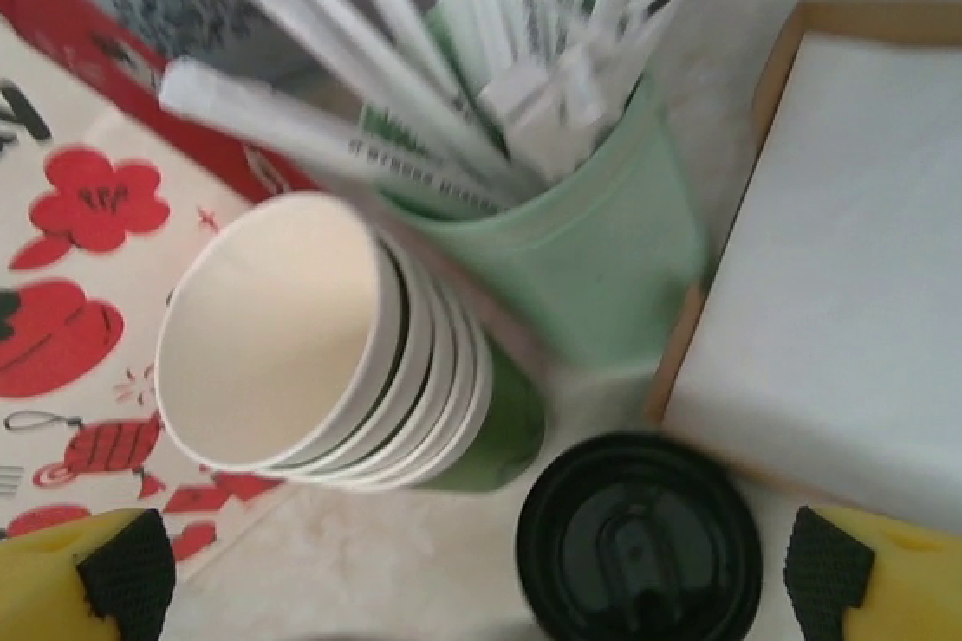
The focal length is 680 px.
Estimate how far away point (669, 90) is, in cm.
38.5
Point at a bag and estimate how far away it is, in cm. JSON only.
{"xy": [44, 208], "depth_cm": 21.2}
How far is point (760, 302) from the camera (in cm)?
28.6
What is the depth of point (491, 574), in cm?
32.3
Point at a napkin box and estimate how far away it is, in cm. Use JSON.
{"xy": [893, 245], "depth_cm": 27.3}
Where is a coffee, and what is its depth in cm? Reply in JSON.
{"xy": [637, 556], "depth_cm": 27.9}
